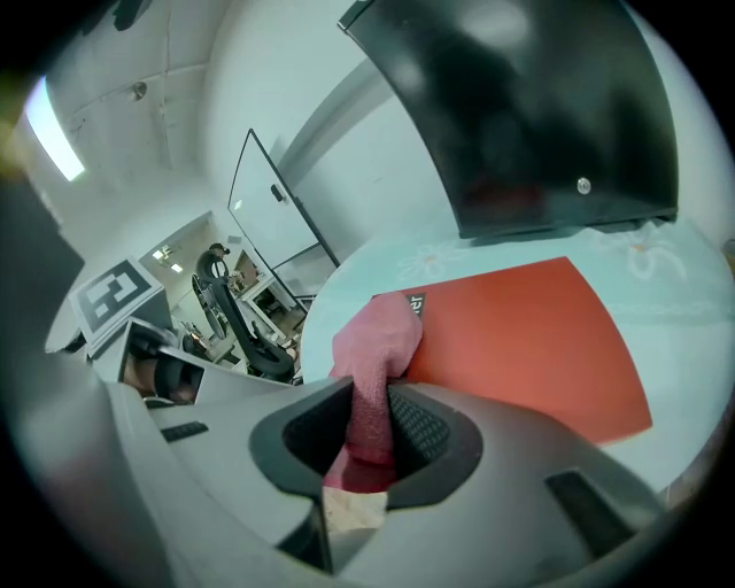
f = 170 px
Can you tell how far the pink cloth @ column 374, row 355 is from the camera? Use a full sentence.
The range from the camera to the pink cloth @ column 374, row 355 is 101 mm.

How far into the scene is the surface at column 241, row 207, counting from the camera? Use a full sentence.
The range from the camera to the surface at column 241, row 207 is 1288 mm.

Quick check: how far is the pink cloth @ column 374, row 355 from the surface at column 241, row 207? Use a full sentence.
The straight-line distance between the pink cloth @ column 374, row 355 and the surface at column 241, row 207 is 1865 mm.

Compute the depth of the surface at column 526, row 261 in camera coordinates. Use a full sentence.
The estimated depth of the surface at column 526, row 261 from the camera is 188 mm.

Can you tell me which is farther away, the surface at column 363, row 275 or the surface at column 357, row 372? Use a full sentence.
From the camera's viewpoint, the farther of the surface at column 363, row 275 and the surface at column 357, row 372 is the surface at column 363, row 275.

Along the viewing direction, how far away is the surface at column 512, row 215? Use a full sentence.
The distance between the camera and the surface at column 512, row 215 comes out to 200 mm.

